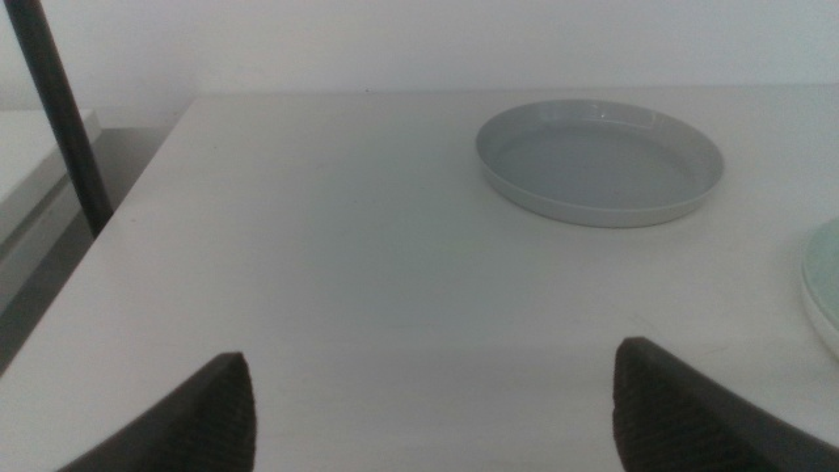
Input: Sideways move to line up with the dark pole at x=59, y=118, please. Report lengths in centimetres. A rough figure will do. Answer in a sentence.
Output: Taken left-right from the claw, the dark pole at x=59, y=118 is located 24 centimetres left.
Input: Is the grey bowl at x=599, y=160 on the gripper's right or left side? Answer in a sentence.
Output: The grey bowl at x=599, y=160 is positioned to the gripper's right.
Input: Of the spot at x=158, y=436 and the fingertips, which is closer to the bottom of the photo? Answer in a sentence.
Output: The spot at x=158, y=436 is closer to the bottom edge than the fingertips.
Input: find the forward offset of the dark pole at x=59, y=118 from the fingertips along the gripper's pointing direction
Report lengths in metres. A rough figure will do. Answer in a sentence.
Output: The forward distance from the fingertips along the tool axis to the dark pole at x=59, y=118 is 0.30 metres.
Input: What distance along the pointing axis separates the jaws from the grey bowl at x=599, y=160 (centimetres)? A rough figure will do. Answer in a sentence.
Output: The forward distance from the fingertips along the tool axis to the grey bowl at x=599, y=160 is 38 centimetres.
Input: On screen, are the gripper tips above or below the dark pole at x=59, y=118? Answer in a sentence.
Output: The gripper tips appear below the dark pole at x=59, y=118 in the image.
